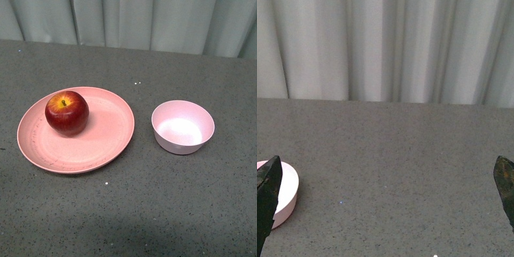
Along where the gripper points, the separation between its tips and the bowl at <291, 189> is 8.8 in.
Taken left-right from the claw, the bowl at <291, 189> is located 5.0 in to the left.
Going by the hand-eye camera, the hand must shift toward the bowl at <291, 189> down.
